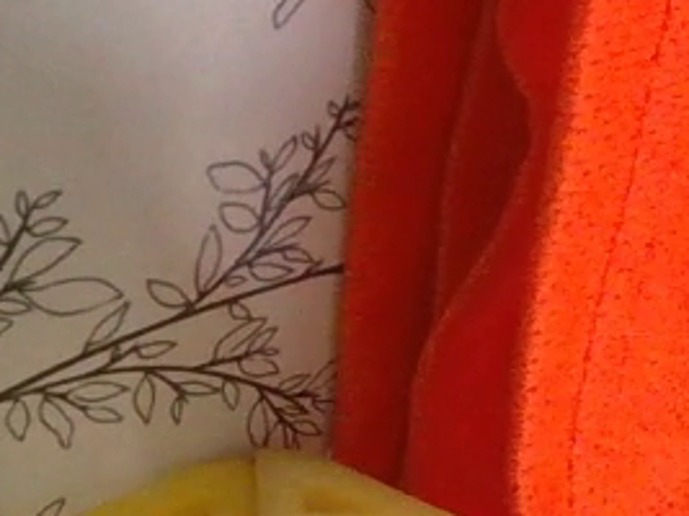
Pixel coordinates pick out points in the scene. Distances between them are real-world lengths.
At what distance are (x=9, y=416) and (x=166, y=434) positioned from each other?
1.5 centimetres

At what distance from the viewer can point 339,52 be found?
80 millimetres

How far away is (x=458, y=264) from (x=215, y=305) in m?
0.021

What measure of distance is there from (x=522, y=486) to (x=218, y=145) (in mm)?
35

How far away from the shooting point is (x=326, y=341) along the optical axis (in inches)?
3.67

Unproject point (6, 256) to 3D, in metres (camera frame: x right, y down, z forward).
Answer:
(-0.025, 0.000, 0.072)

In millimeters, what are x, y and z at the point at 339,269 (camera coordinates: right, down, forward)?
(-1, 1, 90)

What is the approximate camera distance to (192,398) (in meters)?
0.087

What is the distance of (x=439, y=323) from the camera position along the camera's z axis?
3.29 inches

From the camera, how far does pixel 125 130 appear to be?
2.86 inches

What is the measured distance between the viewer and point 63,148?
0.071 m

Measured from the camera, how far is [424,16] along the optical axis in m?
0.080

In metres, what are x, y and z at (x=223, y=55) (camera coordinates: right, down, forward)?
(-0.009, -0.015, 0.074)

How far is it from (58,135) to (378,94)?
0.087ft

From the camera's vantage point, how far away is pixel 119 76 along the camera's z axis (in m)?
0.071

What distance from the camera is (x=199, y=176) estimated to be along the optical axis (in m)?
0.078
